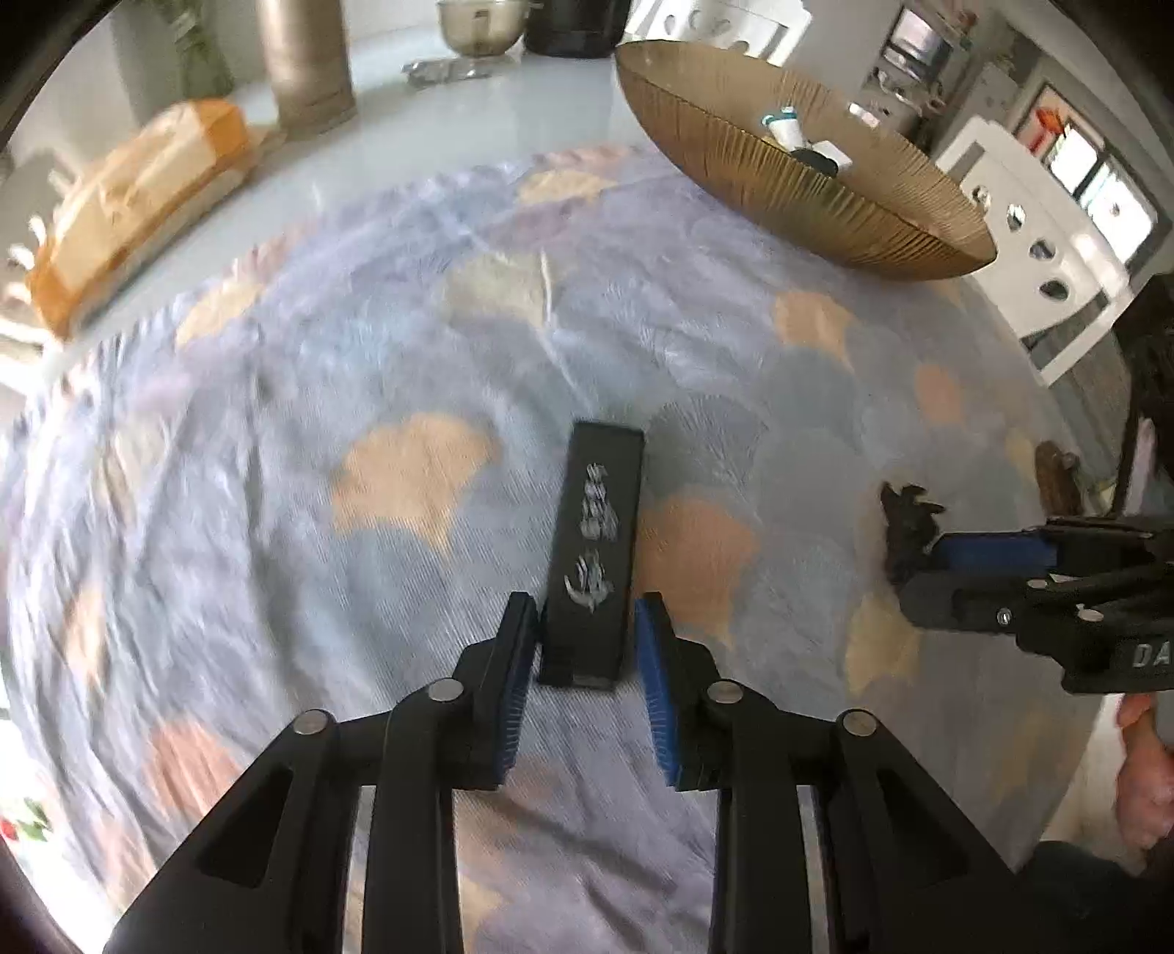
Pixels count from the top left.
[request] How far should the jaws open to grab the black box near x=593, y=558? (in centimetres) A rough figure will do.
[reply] 2 centimetres.
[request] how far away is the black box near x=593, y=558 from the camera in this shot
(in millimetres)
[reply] 123 millimetres.
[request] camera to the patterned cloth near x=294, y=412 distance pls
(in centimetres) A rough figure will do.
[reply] 14 centimetres.
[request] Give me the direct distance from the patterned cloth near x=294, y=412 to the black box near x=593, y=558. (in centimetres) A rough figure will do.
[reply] 12 centimetres.
